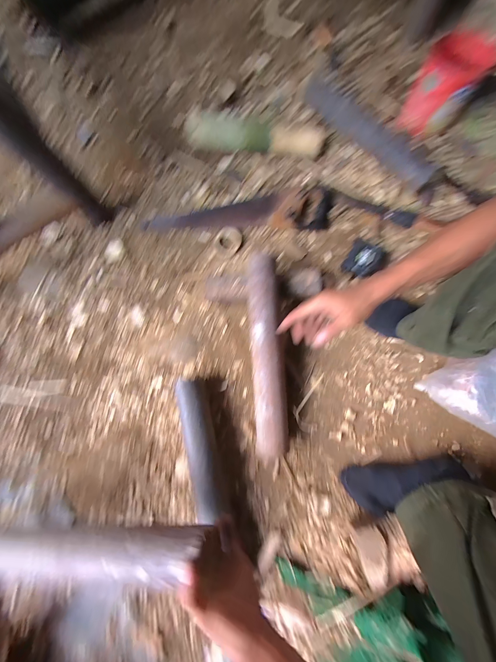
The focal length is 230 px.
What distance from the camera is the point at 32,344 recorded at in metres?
0.59

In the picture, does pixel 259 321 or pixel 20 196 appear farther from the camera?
pixel 20 196

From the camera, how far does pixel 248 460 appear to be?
0.54 metres

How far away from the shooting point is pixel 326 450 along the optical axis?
1.757 feet

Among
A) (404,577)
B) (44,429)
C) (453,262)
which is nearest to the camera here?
(453,262)

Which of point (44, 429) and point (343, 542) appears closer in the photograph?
point (343, 542)

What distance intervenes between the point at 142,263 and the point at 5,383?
1.431 ft

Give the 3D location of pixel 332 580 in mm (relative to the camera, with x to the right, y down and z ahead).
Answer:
(169, 496, 477)

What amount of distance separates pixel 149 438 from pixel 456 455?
27.17 inches

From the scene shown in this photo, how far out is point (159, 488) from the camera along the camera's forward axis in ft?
1.76

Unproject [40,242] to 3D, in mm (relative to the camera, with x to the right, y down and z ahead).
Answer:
(-578, -249, 643)

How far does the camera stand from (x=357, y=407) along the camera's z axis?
0.54m

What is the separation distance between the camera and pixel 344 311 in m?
0.34

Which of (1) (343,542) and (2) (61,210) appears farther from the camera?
(2) (61,210)

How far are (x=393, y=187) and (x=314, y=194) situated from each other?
0.21 meters

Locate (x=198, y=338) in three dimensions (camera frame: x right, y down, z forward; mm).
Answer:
(-122, 17, 573)

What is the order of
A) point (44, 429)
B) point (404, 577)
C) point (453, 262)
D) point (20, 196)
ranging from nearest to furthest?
point (453, 262) < point (404, 577) < point (44, 429) < point (20, 196)

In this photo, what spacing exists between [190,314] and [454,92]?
817 mm

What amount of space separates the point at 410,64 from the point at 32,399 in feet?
4.42

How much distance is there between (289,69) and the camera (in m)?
0.73

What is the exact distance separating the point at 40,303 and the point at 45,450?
359 mm

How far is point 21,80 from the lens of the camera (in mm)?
747

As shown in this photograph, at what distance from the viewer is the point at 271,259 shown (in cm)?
48.2
